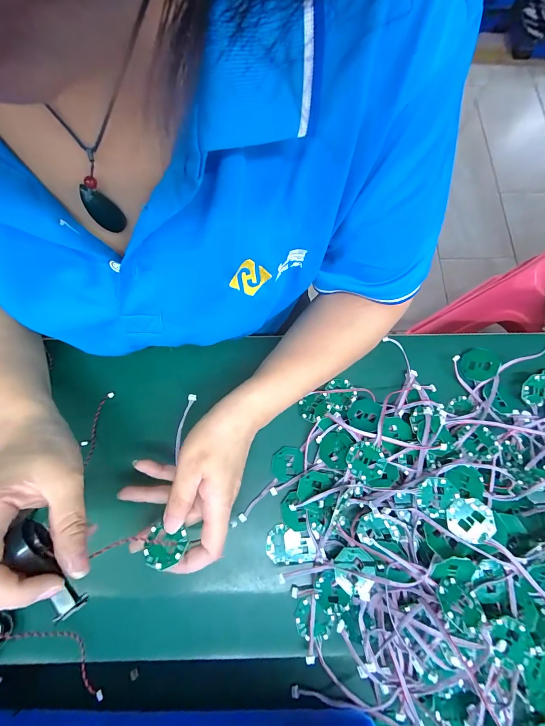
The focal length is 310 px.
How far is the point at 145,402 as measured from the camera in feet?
1.085

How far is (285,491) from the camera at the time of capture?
309mm

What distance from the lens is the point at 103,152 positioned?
14.8cm

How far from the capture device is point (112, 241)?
0.196 m

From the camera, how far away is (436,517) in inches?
10.63

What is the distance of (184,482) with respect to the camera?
0.232m

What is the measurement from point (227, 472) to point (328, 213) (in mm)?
192

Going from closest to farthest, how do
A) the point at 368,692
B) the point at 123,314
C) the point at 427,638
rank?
the point at 123,314
the point at 427,638
the point at 368,692

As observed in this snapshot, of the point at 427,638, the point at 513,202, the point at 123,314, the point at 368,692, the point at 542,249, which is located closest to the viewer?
the point at 123,314

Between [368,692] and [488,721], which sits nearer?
[488,721]

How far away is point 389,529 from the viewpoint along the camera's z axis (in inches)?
11.03

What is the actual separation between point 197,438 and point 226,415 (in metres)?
0.027

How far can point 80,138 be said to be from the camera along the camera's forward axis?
144mm

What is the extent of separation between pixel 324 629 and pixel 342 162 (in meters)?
0.359

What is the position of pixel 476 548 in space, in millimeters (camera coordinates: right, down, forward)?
(166, 151, 255)

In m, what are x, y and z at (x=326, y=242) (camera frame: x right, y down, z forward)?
(0.038, -0.084, 0.218)

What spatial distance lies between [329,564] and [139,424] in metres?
0.227

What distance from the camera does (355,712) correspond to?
10.12 inches

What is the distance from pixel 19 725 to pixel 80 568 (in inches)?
7.66

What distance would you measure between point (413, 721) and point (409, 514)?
0.537 ft

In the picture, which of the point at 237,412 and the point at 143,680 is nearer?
the point at 237,412

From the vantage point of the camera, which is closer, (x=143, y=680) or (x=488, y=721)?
(x=488, y=721)

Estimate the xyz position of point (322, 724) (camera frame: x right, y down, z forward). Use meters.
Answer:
(0.041, 0.291, 0.252)
